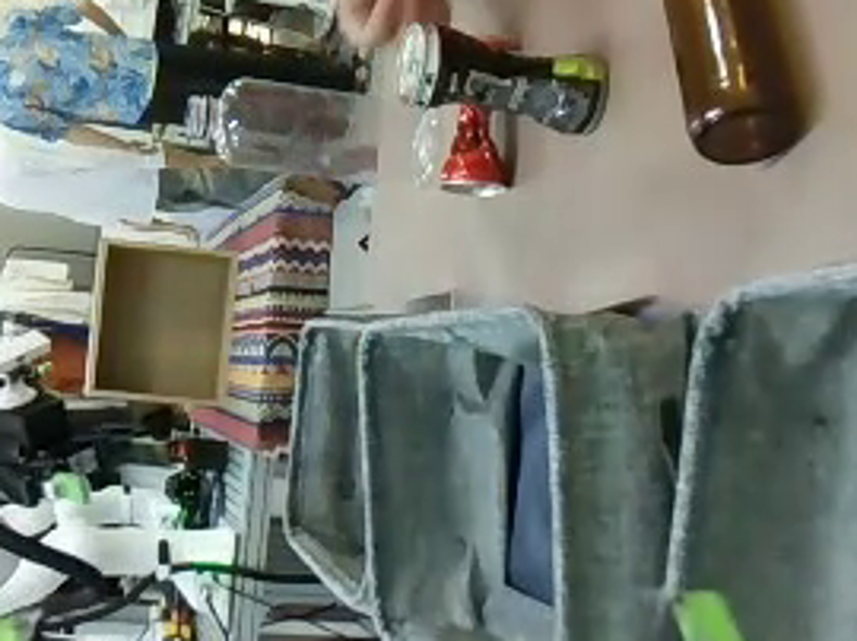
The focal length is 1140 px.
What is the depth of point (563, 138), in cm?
78.3
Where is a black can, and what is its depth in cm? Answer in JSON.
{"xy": [445, 68], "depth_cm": 68.2}
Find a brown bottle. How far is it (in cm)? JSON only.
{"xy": [744, 109], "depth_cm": 50.3}
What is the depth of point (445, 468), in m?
0.80
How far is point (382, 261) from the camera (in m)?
1.19
